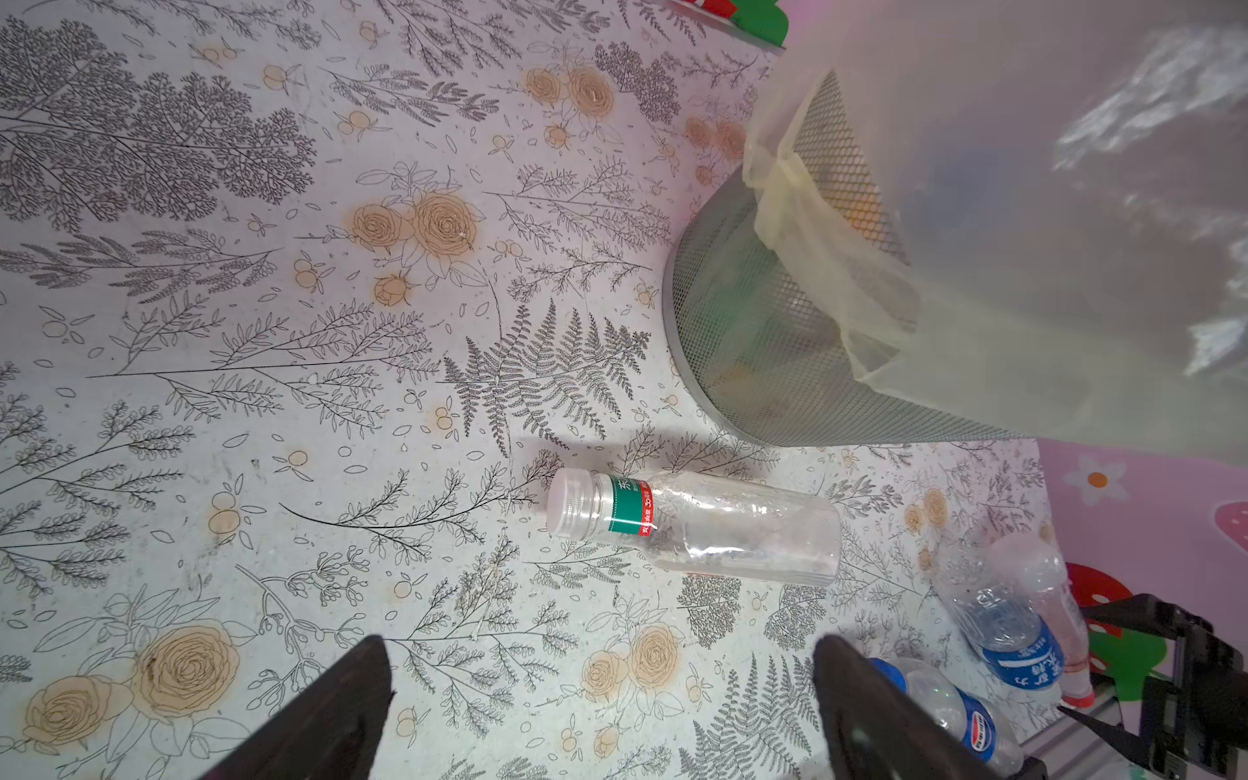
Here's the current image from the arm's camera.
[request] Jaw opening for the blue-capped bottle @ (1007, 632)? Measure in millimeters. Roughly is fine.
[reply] around 60 mm
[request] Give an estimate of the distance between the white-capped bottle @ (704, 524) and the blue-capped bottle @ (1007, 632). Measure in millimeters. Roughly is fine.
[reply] around 349 mm
